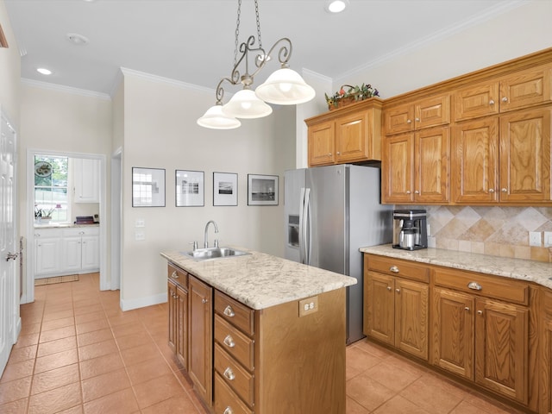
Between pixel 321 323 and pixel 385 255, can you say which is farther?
pixel 385 255

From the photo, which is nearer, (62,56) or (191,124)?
(62,56)

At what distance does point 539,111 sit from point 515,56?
2.33 ft

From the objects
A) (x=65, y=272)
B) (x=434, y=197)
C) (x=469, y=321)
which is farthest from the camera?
(x=65, y=272)

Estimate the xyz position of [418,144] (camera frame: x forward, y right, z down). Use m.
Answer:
(2.84, 1.34, -0.59)

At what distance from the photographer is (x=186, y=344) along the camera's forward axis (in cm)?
225

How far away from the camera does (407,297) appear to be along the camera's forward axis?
8.66ft

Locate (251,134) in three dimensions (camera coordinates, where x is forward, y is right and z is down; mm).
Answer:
(5027, -410, -1202)

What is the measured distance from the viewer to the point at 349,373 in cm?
252

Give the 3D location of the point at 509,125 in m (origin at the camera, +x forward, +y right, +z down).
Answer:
(2.28, 1.77, -0.62)

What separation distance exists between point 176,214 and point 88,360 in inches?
80.8

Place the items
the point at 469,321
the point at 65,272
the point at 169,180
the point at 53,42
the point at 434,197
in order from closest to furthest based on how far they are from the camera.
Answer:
the point at 469,321 → the point at 434,197 → the point at 53,42 → the point at 169,180 → the point at 65,272

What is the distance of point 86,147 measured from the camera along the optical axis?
182 inches

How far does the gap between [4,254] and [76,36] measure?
2263 mm

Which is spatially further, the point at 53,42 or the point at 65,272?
the point at 65,272

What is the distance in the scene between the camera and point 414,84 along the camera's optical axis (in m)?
3.25

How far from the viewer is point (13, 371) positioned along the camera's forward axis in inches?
98.9

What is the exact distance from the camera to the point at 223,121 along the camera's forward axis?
246 centimetres

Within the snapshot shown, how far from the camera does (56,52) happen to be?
3.46 m

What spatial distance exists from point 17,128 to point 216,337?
3.25 metres

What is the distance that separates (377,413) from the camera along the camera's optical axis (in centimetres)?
204

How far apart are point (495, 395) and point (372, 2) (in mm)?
3202

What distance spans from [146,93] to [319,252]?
3079 millimetres
